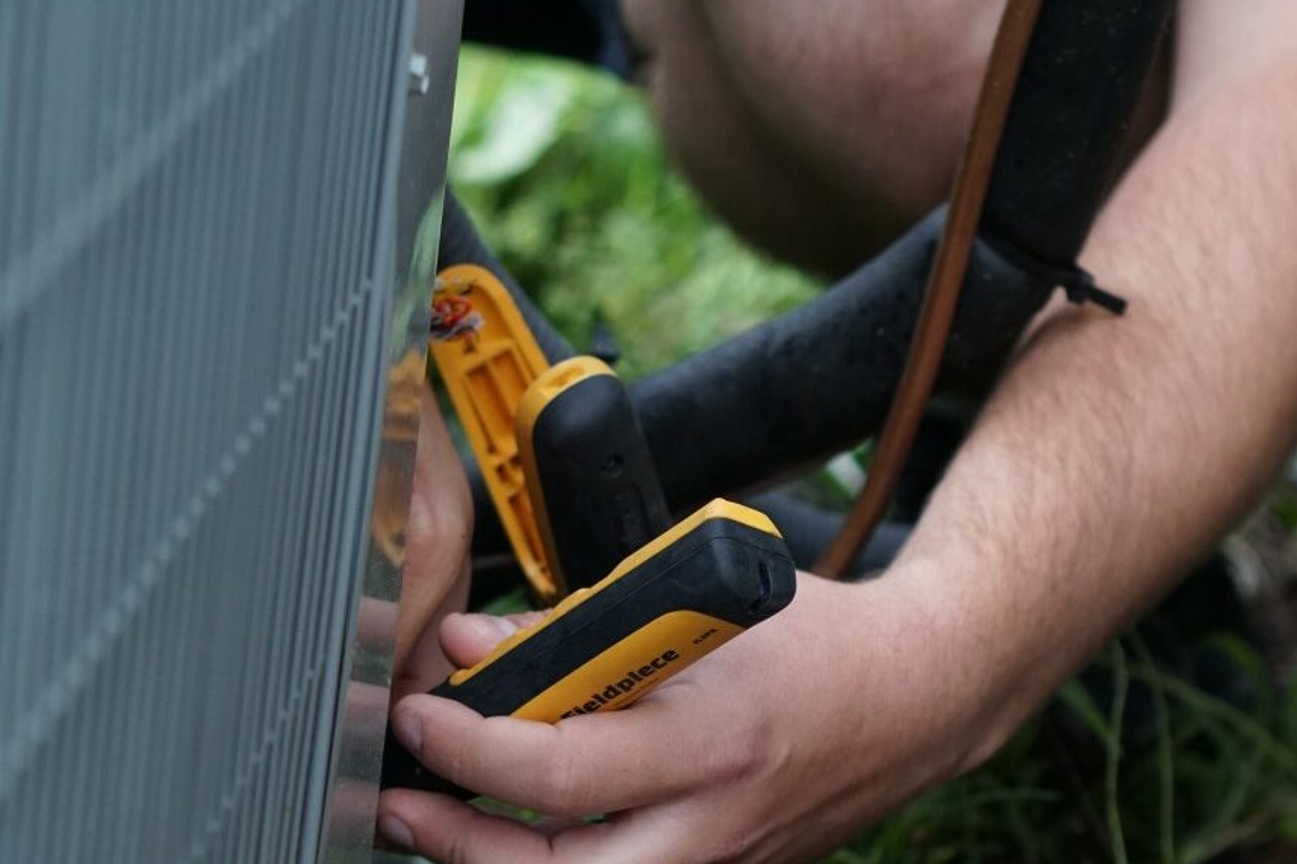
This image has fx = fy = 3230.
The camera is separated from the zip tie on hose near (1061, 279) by 978 mm.
